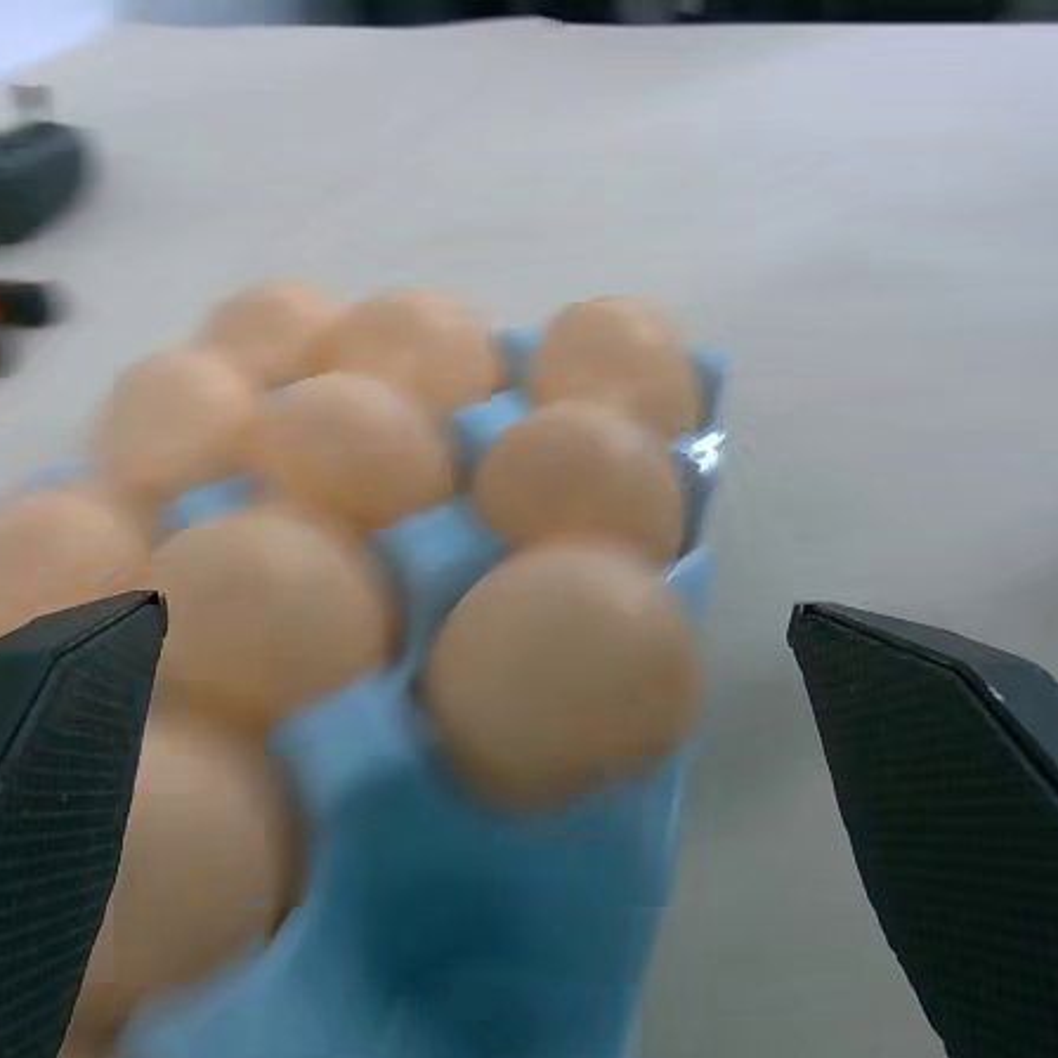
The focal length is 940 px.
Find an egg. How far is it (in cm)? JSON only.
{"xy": [575, 471], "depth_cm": 17.5}
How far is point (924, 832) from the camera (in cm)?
7.7
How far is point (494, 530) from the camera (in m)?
0.18
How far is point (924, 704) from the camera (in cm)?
7.8
